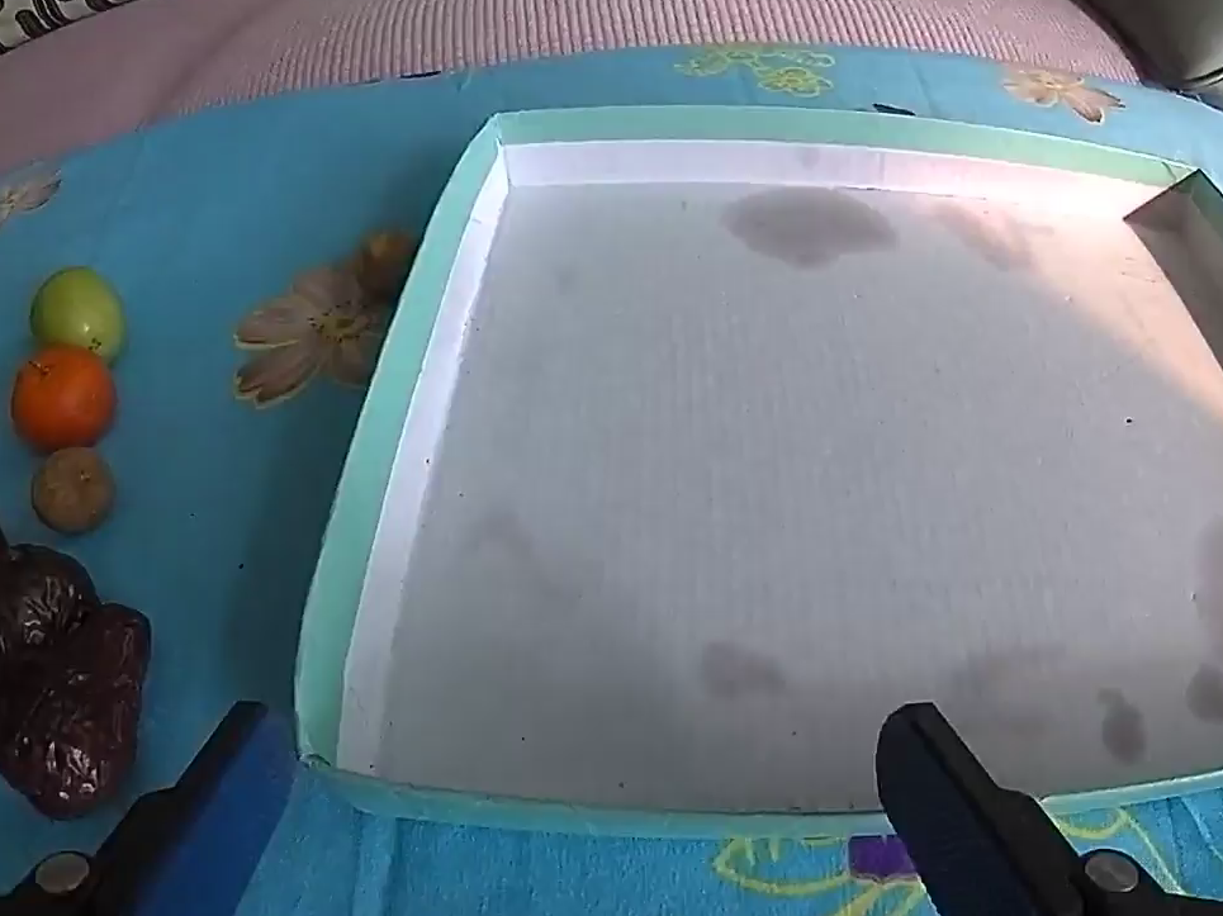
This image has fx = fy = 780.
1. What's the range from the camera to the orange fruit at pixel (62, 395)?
~22.9cm
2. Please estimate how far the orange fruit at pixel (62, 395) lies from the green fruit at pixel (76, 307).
~5.0cm
